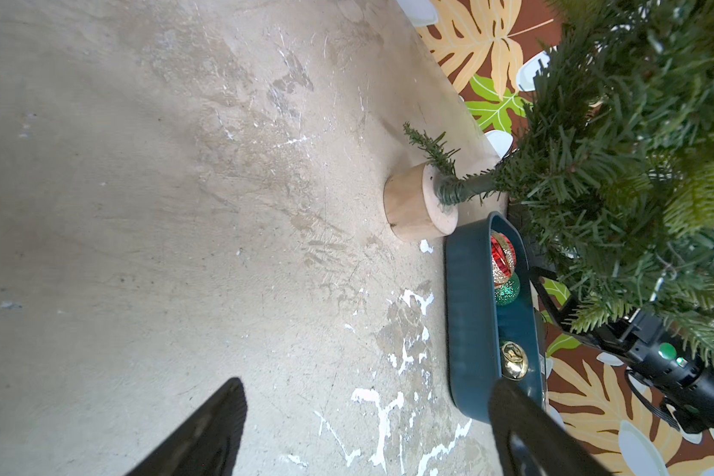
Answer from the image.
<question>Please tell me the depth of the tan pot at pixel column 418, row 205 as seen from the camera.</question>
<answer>27.9 cm</answer>
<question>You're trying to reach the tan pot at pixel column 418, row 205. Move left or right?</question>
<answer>right</answer>
